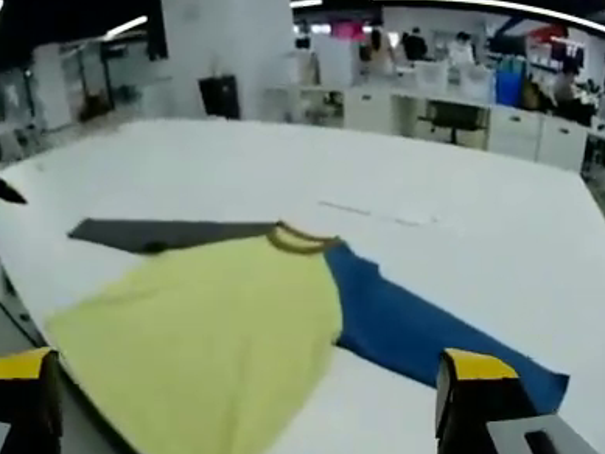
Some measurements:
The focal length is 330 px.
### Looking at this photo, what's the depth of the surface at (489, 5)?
186.6 in

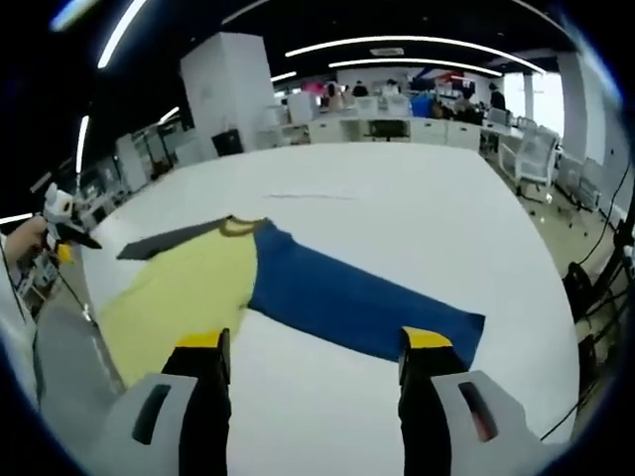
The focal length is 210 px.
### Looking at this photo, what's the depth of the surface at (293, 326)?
9.7 in

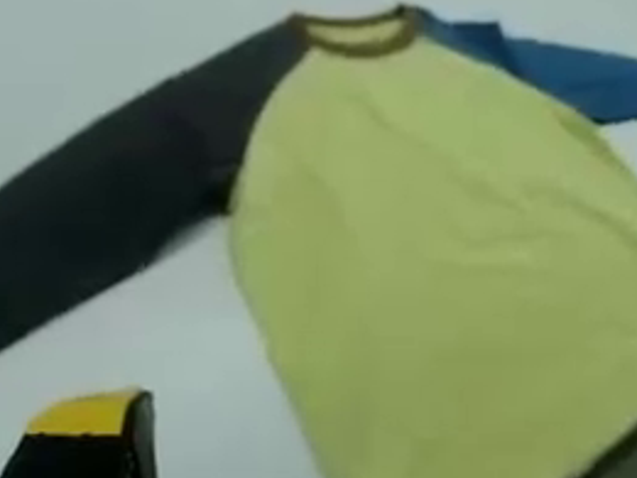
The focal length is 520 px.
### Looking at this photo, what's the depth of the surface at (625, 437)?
11.2 in

